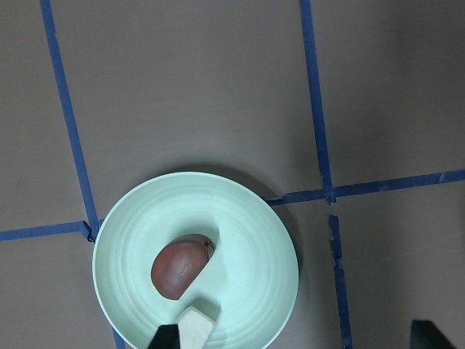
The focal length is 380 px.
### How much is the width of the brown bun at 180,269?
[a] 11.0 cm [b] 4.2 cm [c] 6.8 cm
b

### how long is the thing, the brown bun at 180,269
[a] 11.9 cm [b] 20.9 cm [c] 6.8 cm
c

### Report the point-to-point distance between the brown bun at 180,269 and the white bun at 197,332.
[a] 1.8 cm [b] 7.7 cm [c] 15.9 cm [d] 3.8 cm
b

